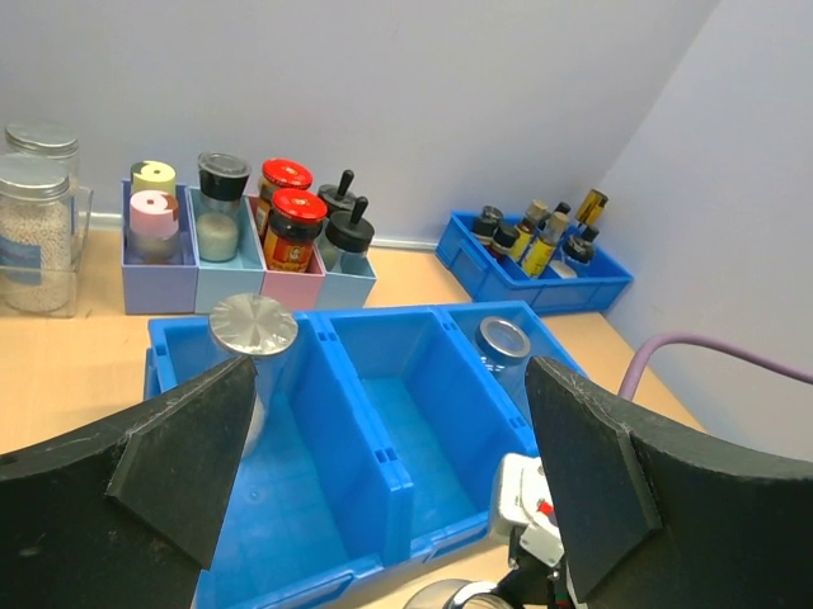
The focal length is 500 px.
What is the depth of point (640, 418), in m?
0.094
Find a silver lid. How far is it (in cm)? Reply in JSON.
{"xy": [29, 178], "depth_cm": 42.4}
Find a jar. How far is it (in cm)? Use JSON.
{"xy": [295, 225], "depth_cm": 57.1}
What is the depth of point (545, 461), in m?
0.134
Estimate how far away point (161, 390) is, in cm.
37.2
